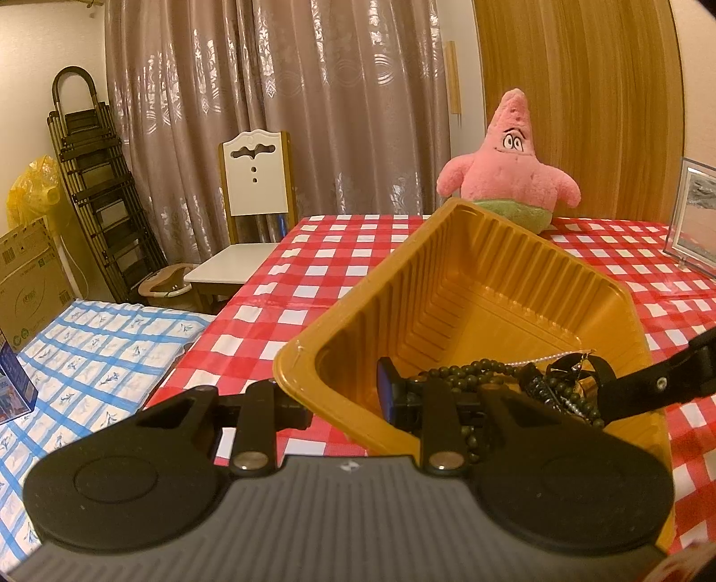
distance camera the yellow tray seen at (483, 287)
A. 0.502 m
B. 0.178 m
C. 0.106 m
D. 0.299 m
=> D
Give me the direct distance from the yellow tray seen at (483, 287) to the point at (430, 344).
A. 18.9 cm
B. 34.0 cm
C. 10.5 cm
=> C
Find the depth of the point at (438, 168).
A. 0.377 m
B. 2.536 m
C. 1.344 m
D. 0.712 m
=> C
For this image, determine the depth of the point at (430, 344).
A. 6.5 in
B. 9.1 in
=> B
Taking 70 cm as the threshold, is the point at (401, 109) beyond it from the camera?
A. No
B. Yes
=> B
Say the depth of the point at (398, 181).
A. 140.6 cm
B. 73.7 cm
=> A
